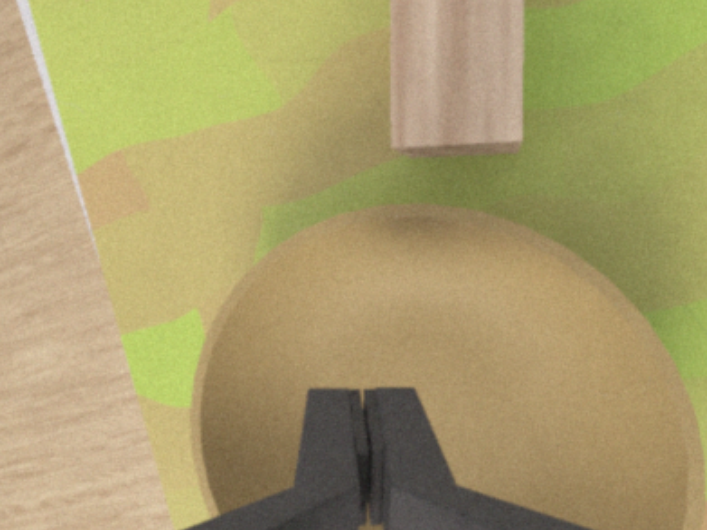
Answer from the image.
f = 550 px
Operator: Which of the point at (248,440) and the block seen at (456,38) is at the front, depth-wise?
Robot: The block seen at (456,38) is closer.
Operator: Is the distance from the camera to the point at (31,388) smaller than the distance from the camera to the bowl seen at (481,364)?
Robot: nope
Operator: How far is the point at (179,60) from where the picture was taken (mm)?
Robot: Depth: 165 mm.
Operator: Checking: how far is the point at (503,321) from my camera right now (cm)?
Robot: It's 14.3 cm away.
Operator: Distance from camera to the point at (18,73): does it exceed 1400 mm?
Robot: nope
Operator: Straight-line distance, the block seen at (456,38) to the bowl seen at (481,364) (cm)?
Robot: About 8.1 cm, straight-line.
